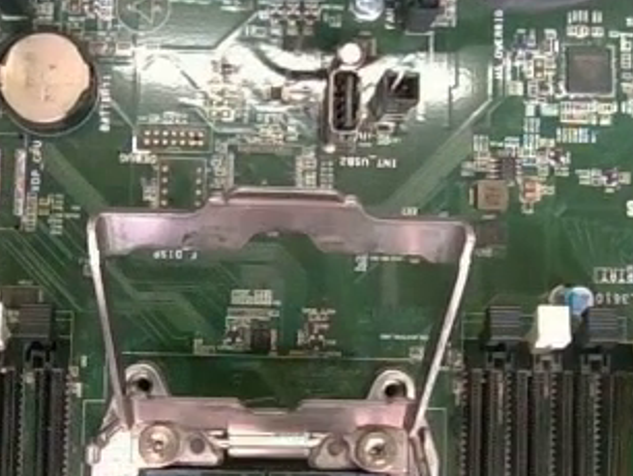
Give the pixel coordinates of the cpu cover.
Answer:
[284,228]

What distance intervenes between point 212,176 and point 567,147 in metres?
0.081

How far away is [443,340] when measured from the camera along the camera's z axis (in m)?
0.181

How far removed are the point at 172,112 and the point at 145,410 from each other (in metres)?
0.066

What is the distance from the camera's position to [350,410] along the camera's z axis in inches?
6.93

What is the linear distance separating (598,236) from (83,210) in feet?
0.381

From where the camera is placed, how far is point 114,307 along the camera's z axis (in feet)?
0.586

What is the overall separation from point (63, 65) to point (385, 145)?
0.073 meters

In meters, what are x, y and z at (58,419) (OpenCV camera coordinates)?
(-0.056, 0.039, 0.172)

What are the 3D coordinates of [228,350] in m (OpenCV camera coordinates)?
(-0.019, 0.025, 0.179)

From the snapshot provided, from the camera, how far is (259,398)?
0.179 metres

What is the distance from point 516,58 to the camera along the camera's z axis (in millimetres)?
195

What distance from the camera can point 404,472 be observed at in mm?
177

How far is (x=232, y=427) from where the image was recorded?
172 millimetres

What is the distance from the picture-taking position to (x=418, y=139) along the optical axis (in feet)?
0.623
